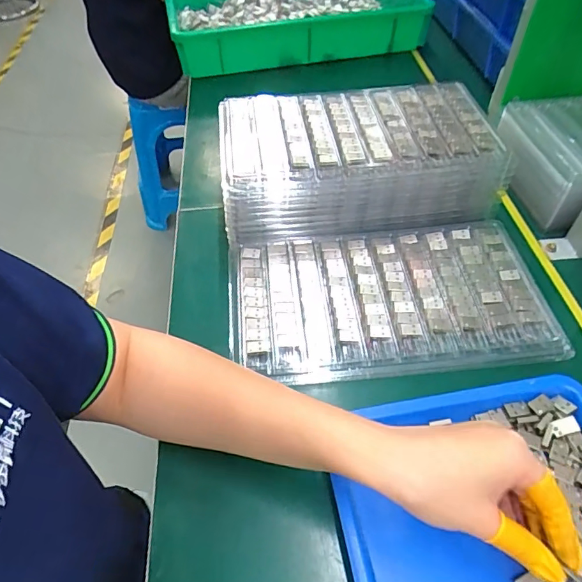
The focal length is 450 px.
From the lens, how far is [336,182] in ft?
1.46

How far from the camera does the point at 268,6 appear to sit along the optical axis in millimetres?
874

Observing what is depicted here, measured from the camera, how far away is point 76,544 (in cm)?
24.1

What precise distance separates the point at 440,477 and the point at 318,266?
25.6cm

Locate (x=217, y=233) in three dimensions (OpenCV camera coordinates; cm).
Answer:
(-8.4, -6.7, 52.6)

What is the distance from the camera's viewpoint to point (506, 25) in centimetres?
65.8

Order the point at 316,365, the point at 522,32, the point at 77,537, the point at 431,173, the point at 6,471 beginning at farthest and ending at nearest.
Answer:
the point at 522,32
the point at 431,173
the point at 316,365
the point at 77,537
the point at 6,471

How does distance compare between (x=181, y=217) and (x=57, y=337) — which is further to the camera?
(x=181, y=217)

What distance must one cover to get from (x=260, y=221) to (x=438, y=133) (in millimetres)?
210

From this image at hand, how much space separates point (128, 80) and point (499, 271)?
113.9 centimetres

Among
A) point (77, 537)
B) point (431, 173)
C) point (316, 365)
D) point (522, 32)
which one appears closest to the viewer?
point (77, 537)

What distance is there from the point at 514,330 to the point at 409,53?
1.964 ft

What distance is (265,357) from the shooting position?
40.4cm

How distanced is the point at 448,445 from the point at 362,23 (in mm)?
698

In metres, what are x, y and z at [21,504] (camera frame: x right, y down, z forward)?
(-0.123, 0.098, 0.208)

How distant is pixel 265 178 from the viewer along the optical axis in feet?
1.49

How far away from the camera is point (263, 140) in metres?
0.57

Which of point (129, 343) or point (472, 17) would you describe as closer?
point (129, 343)

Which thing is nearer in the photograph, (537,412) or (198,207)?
(537,412)

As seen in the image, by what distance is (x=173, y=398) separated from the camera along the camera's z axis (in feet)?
1.05

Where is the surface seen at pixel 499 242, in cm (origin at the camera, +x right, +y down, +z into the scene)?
(21.6, -5.0, 47.0)

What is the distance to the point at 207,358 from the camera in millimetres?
340

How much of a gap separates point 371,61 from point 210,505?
29.73 inches
